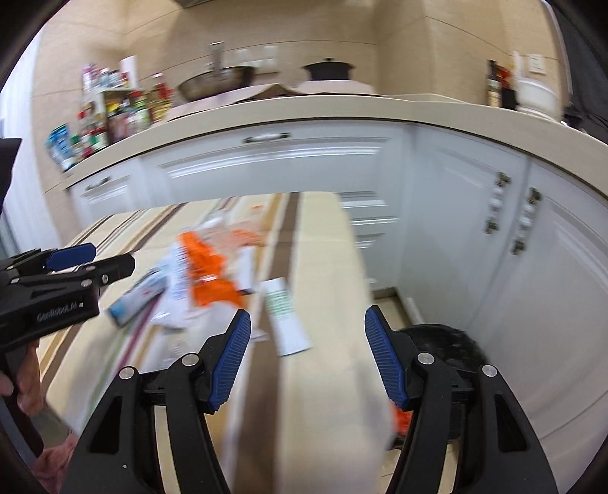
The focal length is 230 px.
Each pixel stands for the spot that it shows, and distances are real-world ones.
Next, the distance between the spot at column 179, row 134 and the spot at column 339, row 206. 18.3 inches
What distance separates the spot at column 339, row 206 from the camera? 16.6 inches
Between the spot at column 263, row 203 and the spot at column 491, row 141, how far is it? 18.5 inches
